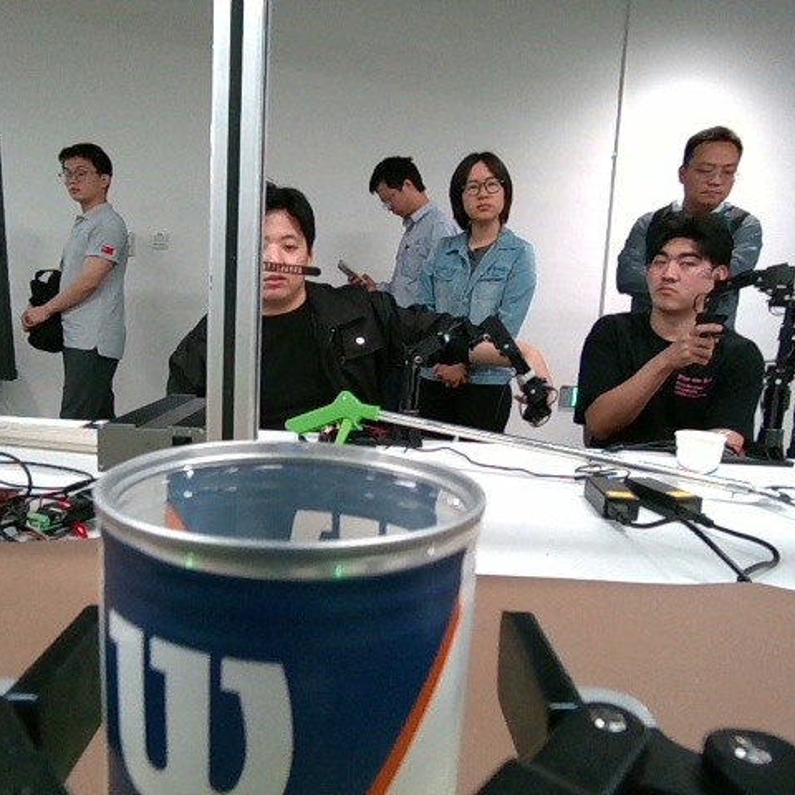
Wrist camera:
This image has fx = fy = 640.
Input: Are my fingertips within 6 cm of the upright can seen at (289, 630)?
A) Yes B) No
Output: B)
